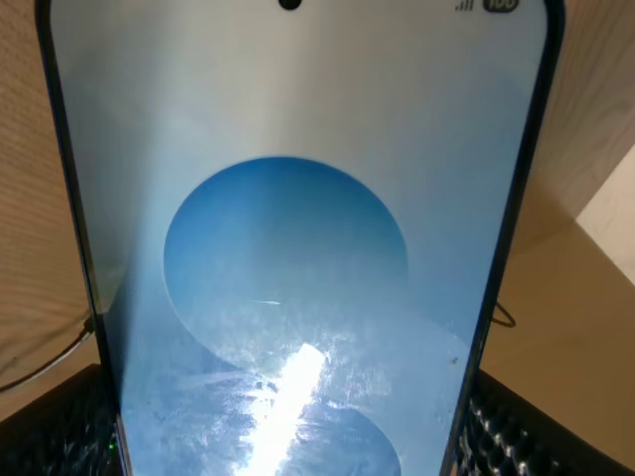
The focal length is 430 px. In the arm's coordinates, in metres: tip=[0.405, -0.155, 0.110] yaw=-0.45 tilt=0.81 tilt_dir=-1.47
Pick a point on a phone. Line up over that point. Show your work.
Phone: at (299, 134)
Going straight down, the gripper lands at: (284, 390)
Offset right in the picture ≈ 0.018 m
Offset up in the picture ≈ 0.046 m
Picture right, in the arm's axes = (cos(yaw), sin(yaw)) = (cos(-0.45), sin(-0.45)) = (0.900, -0.435)
Picture up, in the arm's axes = (-sin(yaw), cos(yaw)) = (0.435, 0.900)
Move = offset right · picture right + offset up · picture up = 0.018 · (0.900, -0.435) + 0.046 · (0.435, 0.900) = (0.036, 0.034) m
New position = tip + move = (0.405, -0.155) + (0.036, 0.034) = (0.441, -0.121) m
Length of the move = √(0.036² + 0.034²) = 0.050 m
Already lined up (within 0.02 m)? 0.050 ≥ 0.02, so no
